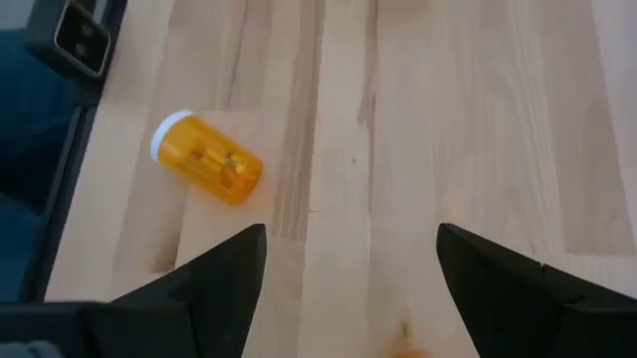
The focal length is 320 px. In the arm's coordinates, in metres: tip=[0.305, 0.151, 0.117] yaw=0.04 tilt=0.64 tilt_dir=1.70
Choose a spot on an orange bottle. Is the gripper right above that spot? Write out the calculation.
Orange bottle: at (207, 160)
Where the gripper would land: (346, 255)
Error right in the picture ≈ -0.100 m
Error up in the picture ≈ 0.067 m
Picture right, in the arm's axes = (cos(yaw), sin(yaw)) = (cos(0.04), sin(0.04)) = (0.999, 0.040)
Picture up, in the arm's axes = (-sin(yaw), cos(yaw)) = (-0.040, 0.999)
Move = error right * picture right + error up * picture up = -0.100 * (0.999, 0.040) + 0.067 * (-0.040, 0.999) = (-0.103, 0.063) m
Target = tip + move = (0.305, 0.151) + (-0.103, 0.063) = (0.202, 0.214) m
Distance to move = sqrt((-0.103)^2 + 0.063^2) = 0.121 m
Lined up (within 0.02 m)? 0.121 >= 0.02, so no
